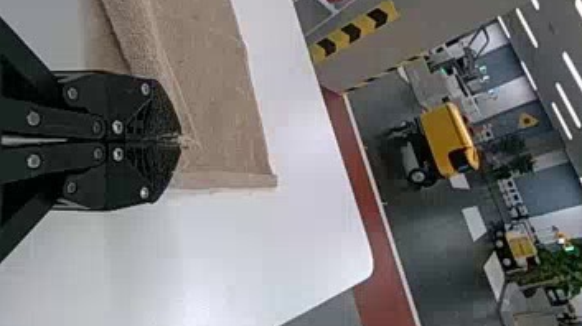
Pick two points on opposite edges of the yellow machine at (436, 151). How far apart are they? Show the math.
True size ≈ 73.9 cm
Edge pixels: (421, 115), (448, 177)
Apparent size = sqrt((448 - 421)^2 + (177 - 115)^2) = 68 px
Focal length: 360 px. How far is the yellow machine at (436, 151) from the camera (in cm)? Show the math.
Depth = focal length * true size / apparent size = 360 * 73.9 / 68 = 391.2 cm
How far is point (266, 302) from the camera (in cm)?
35.1
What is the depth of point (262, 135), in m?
0.454
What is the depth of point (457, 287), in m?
4.067
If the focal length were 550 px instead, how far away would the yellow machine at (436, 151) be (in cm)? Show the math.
Depth = focal length * true size / apparent size = 550 * 73.9 / 68 = 597.7 cm
